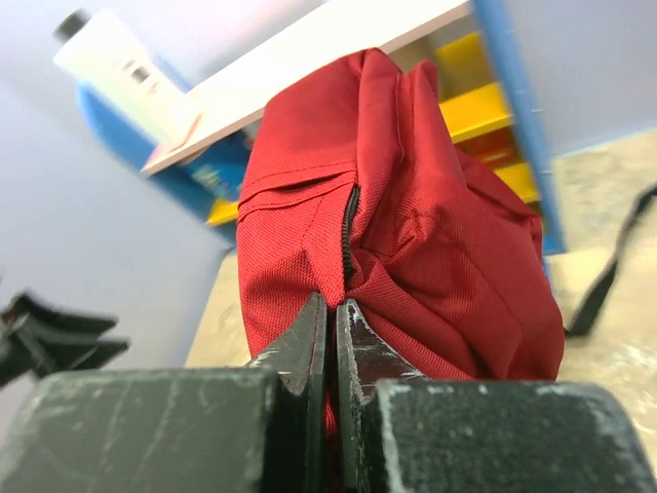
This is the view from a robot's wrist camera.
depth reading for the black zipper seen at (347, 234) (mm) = 139
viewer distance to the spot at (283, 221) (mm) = 151
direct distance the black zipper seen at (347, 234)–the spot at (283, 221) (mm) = 27
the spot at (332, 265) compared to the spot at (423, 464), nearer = spot at (423, 464)
